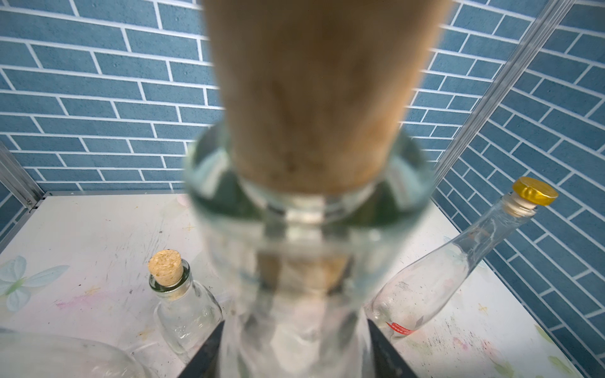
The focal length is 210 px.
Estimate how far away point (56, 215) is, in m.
0.469
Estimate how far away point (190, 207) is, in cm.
54.0
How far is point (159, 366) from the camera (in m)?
0.331
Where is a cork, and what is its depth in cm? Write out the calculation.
Position in the image: (164, 265)
Opposite edges: (159, 251), (175, 284)
Span in the image = √((175 - 159)² + (284 - 251)²) = 37 px
True span ≈ 2.8 cm
Depth = focal length × true span / span in the image = 210 × 2.8 / 37 = 15.9 cm
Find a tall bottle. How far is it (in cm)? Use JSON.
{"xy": [417, 293], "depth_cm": 29.5}
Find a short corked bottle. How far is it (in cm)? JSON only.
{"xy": [187, 314], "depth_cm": 19.9}
